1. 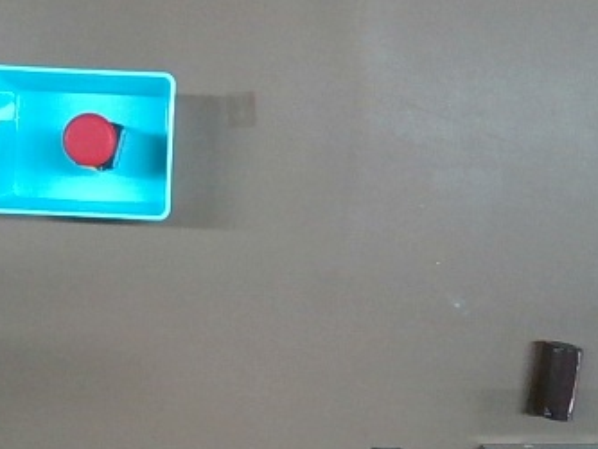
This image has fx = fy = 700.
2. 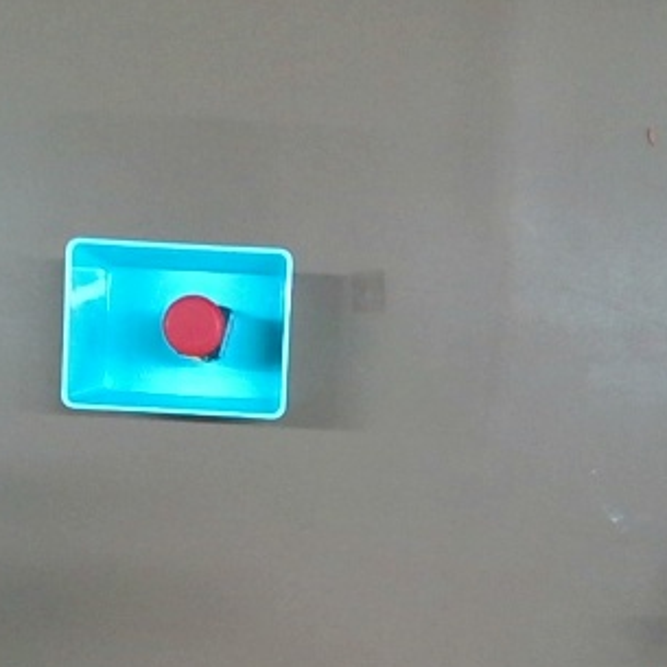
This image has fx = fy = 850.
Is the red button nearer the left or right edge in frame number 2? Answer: left
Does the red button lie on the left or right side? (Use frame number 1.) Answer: left
